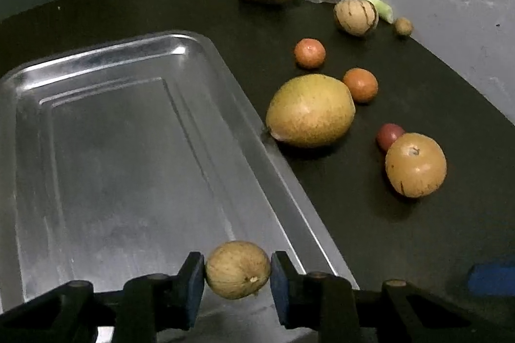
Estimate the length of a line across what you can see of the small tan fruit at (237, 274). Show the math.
True span ~ 2.7 cm
Endpoints: (236, 240), (239, 299)
Span in the image = sqrt((239 - 236)**2 + (299 - 240)**2) = 59 px
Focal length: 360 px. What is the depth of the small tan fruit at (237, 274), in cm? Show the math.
Distance from the camera = focal length * true span / span in the image = 360 * 2.7 / 59 = 16.5 cm
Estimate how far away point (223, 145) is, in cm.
26.8
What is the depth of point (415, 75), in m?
0.364
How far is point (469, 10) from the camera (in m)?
0.333
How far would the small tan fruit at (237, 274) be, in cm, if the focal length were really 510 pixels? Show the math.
Distance from the camera = focal length * true span / span in the image = 510 * 2.7 / 59 = 23.3 cm
